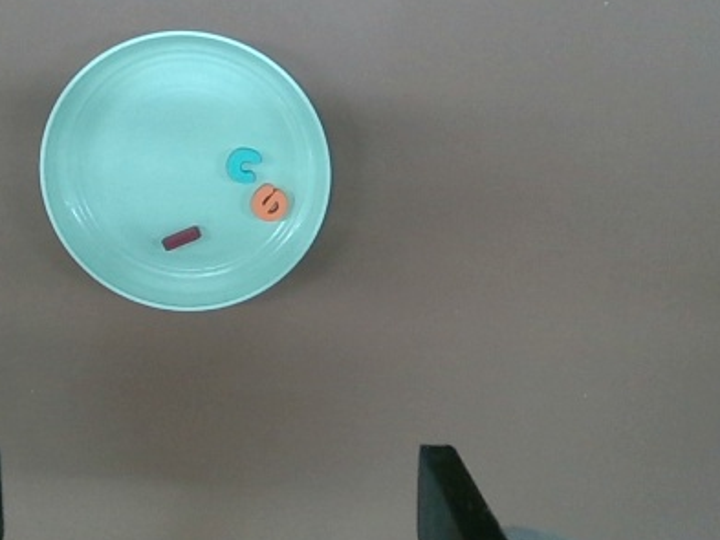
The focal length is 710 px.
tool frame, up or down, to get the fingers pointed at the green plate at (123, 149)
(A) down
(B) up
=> B
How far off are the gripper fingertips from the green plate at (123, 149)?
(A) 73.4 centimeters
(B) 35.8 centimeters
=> B
